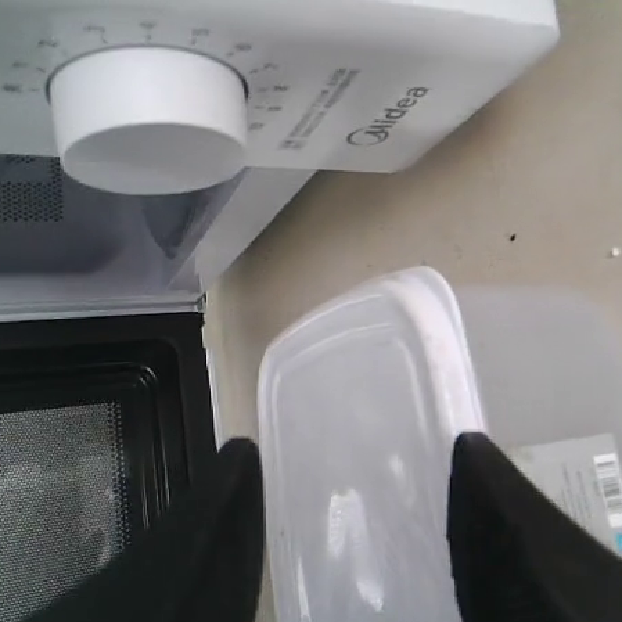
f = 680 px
The microwave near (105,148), relative to the gripper: left side or right side?
Answer:
left
you need to point at the microwave - up or down in your camera picture?
Answer:
up
would 90mm of forward travel leave the gripper short of the microwave
Answer:
No
